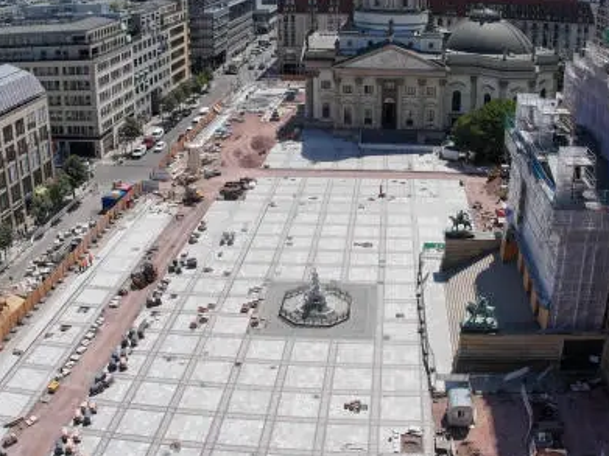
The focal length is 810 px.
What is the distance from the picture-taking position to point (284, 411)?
66277 millimetres

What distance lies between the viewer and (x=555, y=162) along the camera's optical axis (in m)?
65.9

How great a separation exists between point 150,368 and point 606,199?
41658 mm

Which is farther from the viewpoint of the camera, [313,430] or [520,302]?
[520,302]

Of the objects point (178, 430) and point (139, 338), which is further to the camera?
point (139, 338)

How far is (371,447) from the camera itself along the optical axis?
203 feet

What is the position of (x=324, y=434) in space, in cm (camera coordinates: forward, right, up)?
(6328, 165, -1595)

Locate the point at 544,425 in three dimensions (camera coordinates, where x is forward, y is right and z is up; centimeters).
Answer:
(6335, 1875, -1538)

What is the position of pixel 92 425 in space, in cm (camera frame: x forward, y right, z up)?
(6547, -1668, -1563)

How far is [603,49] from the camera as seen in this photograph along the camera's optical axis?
77989mm

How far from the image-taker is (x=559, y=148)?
71527 millimetres

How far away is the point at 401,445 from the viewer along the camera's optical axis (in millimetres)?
61789

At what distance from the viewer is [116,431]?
6455cm

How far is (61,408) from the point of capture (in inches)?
2671

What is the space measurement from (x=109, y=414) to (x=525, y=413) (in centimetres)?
3349

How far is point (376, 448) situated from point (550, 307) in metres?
20.0

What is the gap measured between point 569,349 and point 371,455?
21.4m

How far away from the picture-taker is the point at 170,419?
216 ft

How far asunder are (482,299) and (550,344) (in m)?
7.67

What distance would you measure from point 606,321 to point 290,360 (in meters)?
27.7
